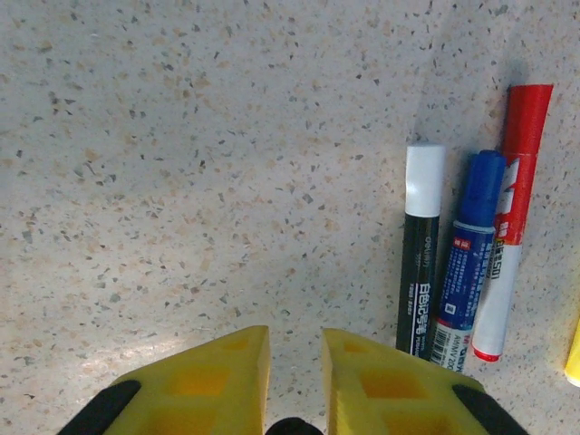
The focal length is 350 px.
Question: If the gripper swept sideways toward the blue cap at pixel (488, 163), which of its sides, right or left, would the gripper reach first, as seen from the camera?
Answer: Left

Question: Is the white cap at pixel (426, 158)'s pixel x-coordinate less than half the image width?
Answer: No

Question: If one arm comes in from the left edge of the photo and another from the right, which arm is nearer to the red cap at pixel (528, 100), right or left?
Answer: Right

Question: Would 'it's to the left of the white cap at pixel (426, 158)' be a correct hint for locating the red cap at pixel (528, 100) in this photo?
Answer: No

